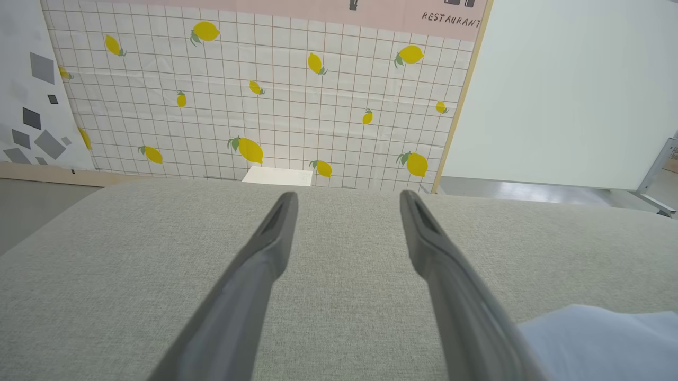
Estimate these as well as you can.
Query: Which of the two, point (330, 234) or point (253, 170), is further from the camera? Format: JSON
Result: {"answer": "point (253, 170)"}
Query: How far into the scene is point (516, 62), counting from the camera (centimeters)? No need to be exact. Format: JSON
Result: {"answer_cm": 93}
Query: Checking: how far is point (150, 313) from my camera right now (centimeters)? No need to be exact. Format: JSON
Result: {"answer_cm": 20}
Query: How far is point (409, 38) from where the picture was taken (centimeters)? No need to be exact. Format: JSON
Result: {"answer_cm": 75}
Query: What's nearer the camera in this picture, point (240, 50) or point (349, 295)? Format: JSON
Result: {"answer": "point (349, 295)"}
